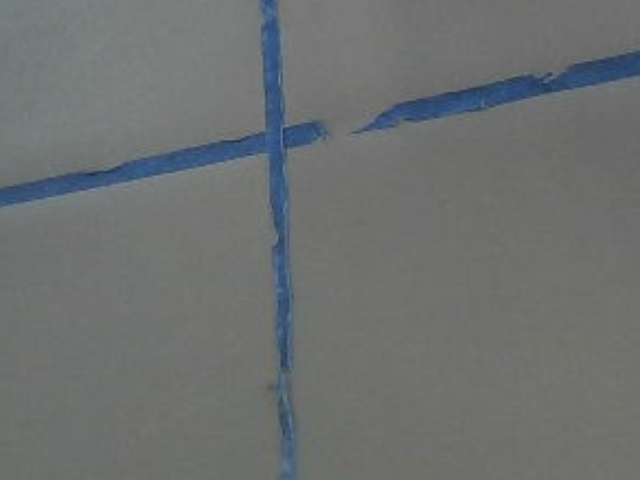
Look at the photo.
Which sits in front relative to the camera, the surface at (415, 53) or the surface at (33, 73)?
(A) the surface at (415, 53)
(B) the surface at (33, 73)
A
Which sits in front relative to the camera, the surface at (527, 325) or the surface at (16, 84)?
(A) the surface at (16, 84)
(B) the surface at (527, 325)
B
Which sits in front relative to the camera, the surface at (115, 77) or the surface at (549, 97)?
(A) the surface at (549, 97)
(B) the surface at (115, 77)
A
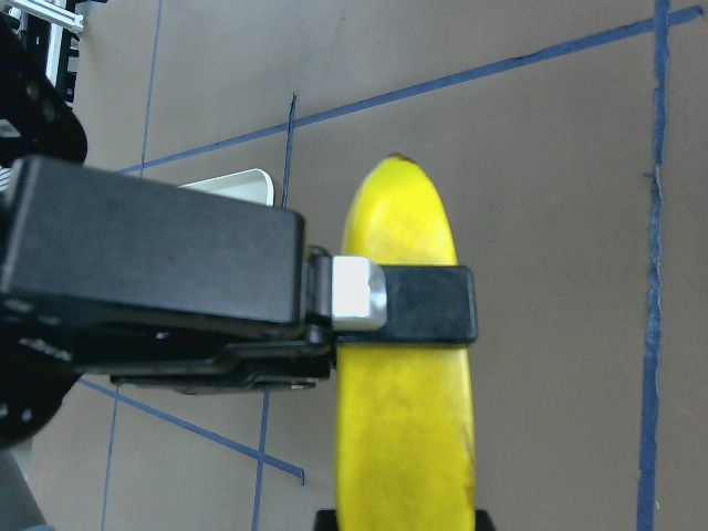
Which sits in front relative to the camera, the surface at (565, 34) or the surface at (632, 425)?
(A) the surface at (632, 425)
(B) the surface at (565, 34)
A
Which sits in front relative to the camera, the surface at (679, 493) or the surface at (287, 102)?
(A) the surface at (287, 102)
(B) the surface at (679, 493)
B
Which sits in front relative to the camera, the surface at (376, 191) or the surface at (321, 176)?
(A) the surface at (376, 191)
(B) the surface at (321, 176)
A
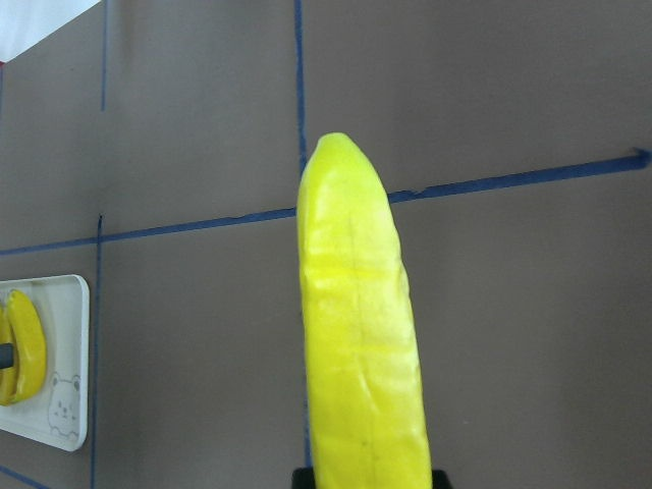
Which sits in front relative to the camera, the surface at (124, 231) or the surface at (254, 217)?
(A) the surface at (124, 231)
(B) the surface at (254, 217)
B
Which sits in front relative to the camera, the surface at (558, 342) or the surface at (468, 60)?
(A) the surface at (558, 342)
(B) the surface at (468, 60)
A
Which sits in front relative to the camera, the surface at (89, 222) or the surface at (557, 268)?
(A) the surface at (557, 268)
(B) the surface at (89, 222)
A
